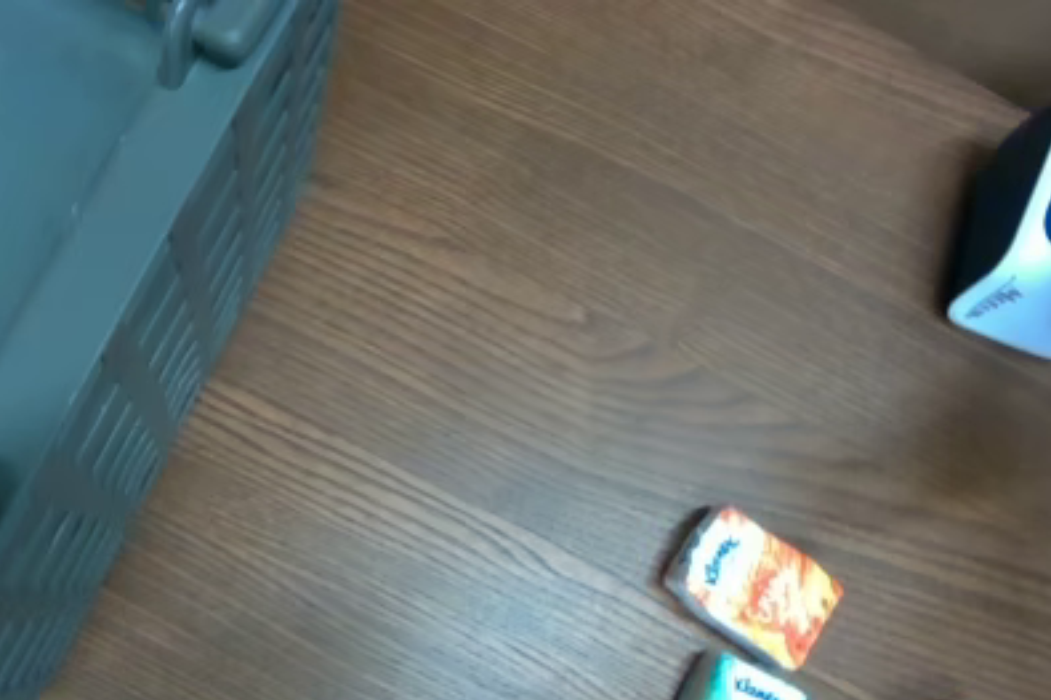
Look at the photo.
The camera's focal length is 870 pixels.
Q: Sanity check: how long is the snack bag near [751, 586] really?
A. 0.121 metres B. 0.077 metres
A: B
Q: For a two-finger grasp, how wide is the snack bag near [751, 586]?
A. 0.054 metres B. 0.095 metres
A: A
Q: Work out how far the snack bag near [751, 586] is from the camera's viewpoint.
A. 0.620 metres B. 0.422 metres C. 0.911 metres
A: B
